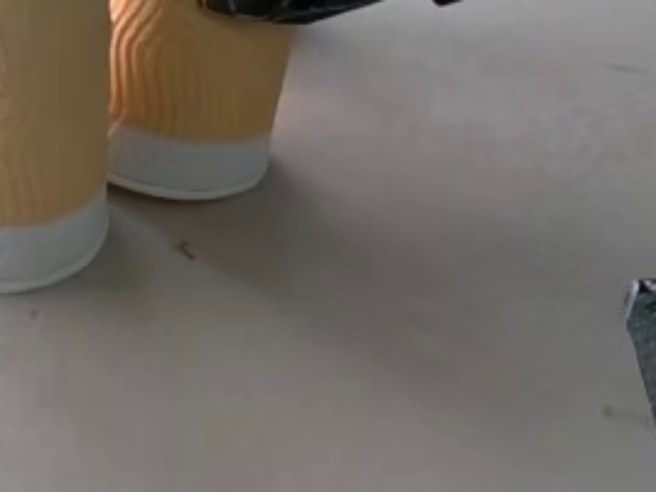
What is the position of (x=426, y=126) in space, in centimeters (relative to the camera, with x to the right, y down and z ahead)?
(3.7, -4.6, 38.8)

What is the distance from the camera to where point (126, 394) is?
23.0 centimetres

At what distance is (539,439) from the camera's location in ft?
0.835

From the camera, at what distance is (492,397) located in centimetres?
26.4

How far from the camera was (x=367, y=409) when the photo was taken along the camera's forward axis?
24.8 cm

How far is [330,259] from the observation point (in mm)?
298

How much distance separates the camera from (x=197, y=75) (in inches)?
11.20

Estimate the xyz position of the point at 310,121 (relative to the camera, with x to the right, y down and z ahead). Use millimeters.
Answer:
(-7, -46, 370)

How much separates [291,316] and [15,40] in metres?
0.105

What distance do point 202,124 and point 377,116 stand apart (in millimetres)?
110

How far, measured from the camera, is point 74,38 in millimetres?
229

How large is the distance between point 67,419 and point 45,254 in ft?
0.175

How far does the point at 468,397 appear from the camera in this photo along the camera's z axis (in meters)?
0.261

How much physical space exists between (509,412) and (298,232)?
0.087 meters

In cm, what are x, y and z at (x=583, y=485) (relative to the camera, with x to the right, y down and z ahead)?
(6.2, 5.9, 24.5)

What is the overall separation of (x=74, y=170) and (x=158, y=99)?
48mm

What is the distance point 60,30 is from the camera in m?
0.224

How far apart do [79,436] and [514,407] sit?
0.116m
